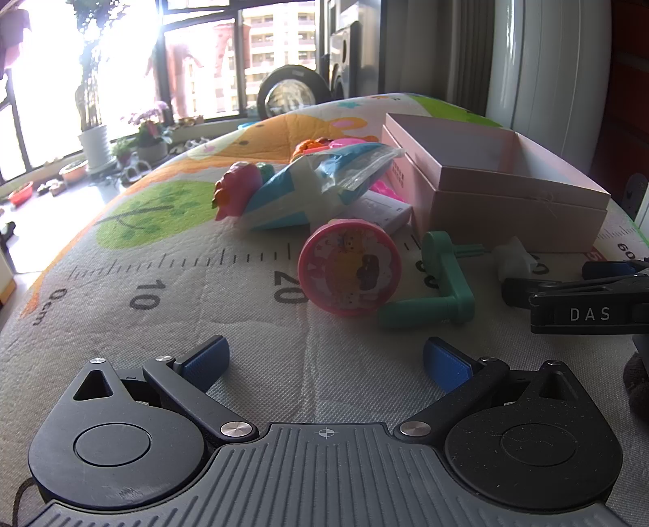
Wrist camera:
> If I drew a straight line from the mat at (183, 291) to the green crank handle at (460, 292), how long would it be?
17.2 cm
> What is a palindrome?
A palindrome is a word or phrase that reads the same forwards and backwards, such as "level".
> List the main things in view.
Black gripper, pink box, round pink item, green crank-shaped piece, plastic packet, printed sheet or mat, potted plants, windows
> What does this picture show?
It shows a black gripper facing a small group of colourful items and a pink box on a pale printed mat or sheet, with sunny windows behind.
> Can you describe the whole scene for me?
A black gripper with two jaws reaches over a pale, quilted surface printed with numbers, ruler marks and colourful shapes. Ahead of it are a pink open box, a round pink item, a green crank-shaped piece and a blue and white plastic packet. Behind them are bright windows and potted plants, and another black device marked DAS sits at the right.
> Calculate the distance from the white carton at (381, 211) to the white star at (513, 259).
10.7 cm
